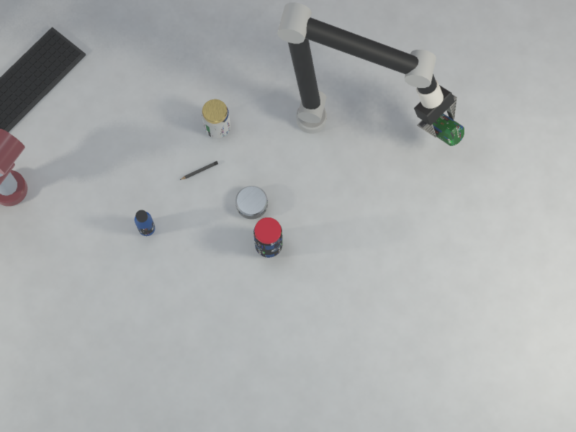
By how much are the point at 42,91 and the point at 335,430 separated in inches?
47.78

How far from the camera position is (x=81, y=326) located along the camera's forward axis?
2.625 meters

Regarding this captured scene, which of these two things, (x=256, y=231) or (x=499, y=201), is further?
(x=499, y=201)

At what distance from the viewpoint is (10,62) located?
2863 millimetres

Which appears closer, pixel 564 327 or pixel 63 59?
pixel 564 327

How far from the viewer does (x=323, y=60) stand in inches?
112.83

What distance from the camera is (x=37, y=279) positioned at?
104.92 inches

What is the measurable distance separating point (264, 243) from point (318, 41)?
0.540 meters

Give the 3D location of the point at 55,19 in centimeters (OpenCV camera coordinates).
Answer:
(-66.0, -55.6, 290.5)

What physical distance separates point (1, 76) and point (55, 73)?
0.148 m

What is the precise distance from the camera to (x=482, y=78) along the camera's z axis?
284.8 cm

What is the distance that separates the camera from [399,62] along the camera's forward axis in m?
2.405

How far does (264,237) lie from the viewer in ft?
8.407

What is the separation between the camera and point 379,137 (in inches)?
109.90

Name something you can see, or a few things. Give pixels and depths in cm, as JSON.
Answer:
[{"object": "pencil", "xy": [199, 170], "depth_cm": 275.1}]

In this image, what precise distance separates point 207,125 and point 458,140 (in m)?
0.658

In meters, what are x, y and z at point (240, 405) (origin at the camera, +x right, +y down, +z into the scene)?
(-0.120, 0.473, 2.562)
